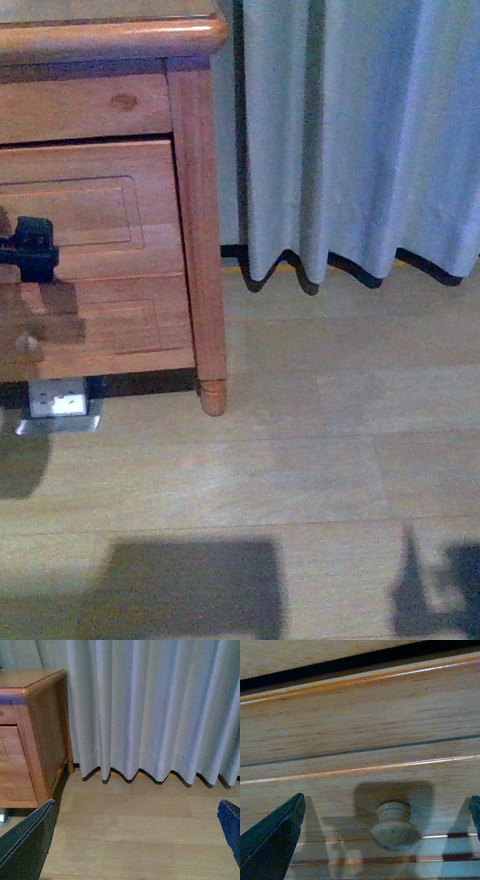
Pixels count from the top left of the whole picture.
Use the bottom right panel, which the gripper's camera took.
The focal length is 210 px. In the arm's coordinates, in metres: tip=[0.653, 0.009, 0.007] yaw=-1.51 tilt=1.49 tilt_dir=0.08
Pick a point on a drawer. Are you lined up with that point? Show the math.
Drawer: pixel (368, 719)
Where the gripper would land if lowered vertically: (386, 802)
Gap right in the picture ≈ 0.000 m
Gap up in the picture ≈ -0.001 m
Picture right, in the arm's axes = (cos(yaw), sin(yaw)) = (cos(-1.51), sin(-1.51)) = (0.061, -0.998)
Picture up, in the arm's axes = (-sin(yaw), cos(yaw)) = (0.998, 0.061)
Move = gap right × picture right + gap up × picture up = 0.000 × (0.061, -0.998) + (-0.001) × (0.998, 0.061) = (-0.001, 0.000) m
New position = tip + move = (0.653, 0.009) + (-0.001, 0.000) = (0.652, 0.009) m
Distance to move = √((-0.001)² + 0.000²) = 0.001 m
Lined up (within 0.02 m)? 0.001 < 0.02, so yes
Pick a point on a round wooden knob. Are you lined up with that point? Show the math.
Round wooden knob: pixel (395, 824)
Where the gripper would land if lowered vertically: (386, 802)
Gap right in the picture ≈ 0.003 m
Gap up in the picture ≈ -0.007 m
Picture right, in the arm's axes = (cos(yaw), sin(yaw)) = (cos(-1.51), sin(-1.51)) = (0.061, -0.998)
Picture up, in the arm's axes = (-sin(yaw), cos(yaw)) = (0.998, 0.061)
Move = gap right × picture right + gap up × picture up = 0.003 × (0.061, -0.998) + (-0.007) × (0.998, 0.061) = (-0.007, -0.003) m
New position = tip + move = (0.653, 0.009) + (-0.007, -0.003) = (0.646, 0.006) m
Distance to move = √((-0.007)² + (-0.003)²) = 0.008 m
Lined up (within 0.02 m)? 0.008 < 0.02, so yes
